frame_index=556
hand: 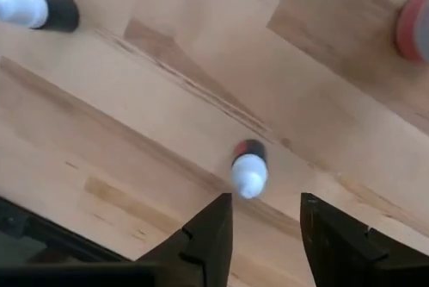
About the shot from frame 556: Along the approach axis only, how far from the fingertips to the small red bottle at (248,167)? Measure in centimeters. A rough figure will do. 3 cm.
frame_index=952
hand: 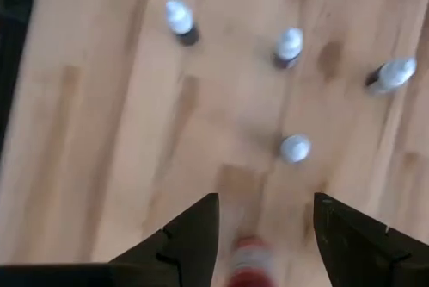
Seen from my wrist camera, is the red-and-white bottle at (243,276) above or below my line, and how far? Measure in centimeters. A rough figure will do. 7 cm down.
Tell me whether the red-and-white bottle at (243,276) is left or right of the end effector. Left.
